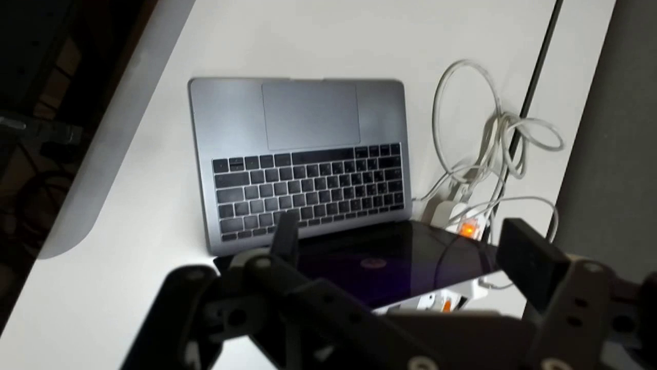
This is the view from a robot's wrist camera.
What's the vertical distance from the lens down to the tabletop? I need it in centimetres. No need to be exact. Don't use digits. forty-seven centimetres
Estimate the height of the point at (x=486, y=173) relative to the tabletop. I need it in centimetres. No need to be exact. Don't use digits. two centimetres
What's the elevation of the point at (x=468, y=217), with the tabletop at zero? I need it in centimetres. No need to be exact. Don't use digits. five centimetres
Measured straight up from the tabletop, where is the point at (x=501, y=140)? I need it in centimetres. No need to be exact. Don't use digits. three centimetres
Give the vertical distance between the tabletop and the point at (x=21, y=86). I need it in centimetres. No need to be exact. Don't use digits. three centimetres
